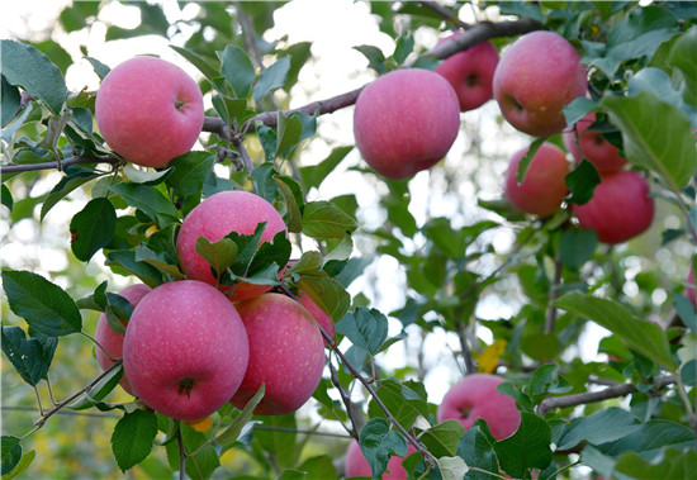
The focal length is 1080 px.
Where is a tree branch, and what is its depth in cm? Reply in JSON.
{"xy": [597, 395], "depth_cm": 90.5}
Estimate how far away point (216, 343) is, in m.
0.653
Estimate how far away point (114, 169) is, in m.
0.746
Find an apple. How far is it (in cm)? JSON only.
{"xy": [185, 350], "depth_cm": 65.0}
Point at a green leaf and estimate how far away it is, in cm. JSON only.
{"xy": [622, 326], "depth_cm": 62.5}
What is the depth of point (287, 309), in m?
0.717
